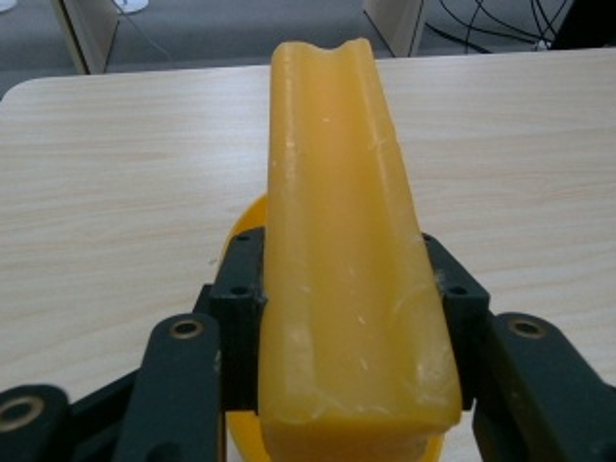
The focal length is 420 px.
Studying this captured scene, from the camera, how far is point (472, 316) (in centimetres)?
7.8

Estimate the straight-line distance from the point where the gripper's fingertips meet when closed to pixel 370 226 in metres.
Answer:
0.026

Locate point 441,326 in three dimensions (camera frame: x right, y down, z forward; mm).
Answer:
(24, 17, 75)

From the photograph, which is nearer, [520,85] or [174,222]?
[174,222]

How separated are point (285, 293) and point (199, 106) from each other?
0.903 ft

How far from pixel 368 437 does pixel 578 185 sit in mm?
287

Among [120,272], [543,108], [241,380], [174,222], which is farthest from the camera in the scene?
[543,108]

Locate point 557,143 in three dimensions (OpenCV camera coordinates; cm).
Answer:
(18.7, -6.6, 31.7)

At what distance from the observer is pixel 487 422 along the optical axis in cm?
7.2

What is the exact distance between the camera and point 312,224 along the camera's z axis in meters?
0.090

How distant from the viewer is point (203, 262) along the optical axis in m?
0.223

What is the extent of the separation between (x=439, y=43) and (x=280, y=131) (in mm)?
1834

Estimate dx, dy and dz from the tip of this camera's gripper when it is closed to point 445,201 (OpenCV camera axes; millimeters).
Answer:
(81, -26, 153)

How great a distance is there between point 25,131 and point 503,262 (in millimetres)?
324

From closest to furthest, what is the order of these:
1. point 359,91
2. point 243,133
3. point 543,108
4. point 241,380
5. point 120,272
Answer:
point 241,380
point 359,91
point 120,272
point 243,133
point 543,108

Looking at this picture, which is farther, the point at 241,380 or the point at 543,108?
the point at 543,108

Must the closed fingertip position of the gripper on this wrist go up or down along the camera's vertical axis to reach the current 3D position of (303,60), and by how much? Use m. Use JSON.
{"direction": "up", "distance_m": 0.072}

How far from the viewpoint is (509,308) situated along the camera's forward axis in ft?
0.712

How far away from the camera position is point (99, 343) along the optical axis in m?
0.189

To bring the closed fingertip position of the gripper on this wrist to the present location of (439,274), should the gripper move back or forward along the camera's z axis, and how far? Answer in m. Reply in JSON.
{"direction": "back", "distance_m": 0.029}

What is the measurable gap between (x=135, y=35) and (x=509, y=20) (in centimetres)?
161.0

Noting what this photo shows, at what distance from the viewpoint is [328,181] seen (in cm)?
9.8

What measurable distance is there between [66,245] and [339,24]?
1.935 m

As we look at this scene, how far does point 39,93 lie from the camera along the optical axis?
0.319m

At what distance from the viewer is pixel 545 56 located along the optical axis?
0.412 metres

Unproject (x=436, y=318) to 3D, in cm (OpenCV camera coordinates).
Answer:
(2.3, 1.6, 7.6)
